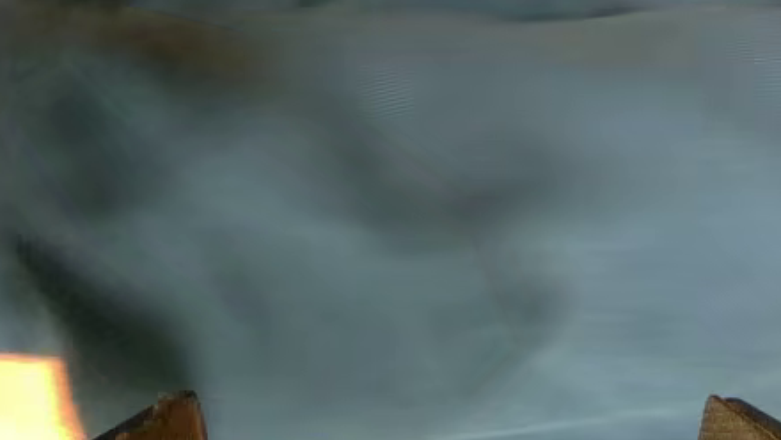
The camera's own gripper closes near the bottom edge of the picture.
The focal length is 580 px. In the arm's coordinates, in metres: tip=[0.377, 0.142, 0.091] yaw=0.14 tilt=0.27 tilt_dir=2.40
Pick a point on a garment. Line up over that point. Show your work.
Garment: at (531, 219)
Where the gripper would land: (520, 249)
Error right in the image: about 0.004 m
Error up in the image: about 0.012 m
Image right, in the arm's axes = (cos(yaw), sin(yaw)) = (cos(0.14), sin(0.14)) = (0.990, 0.140)
Image up, in the arm's axes = (-sin(yaw), cos(yaw)) = (-0.140, 0.990)
Move = error right * image right + error up * image up = 0.004 * (0.990, 0.140) + 0.012 * (-0.140, 0.990) = (0.002, 0.012) m
Target = tip + move = (0.377, 0.142) + (0.002, 0.012) = (0.379, 0.154) m
Length of the move = sqrt(0.002^2 + 0.012^2) = 0.012 m
Lined up to begin with (within 0.02 m)? 0.012 < 0.02, so yes
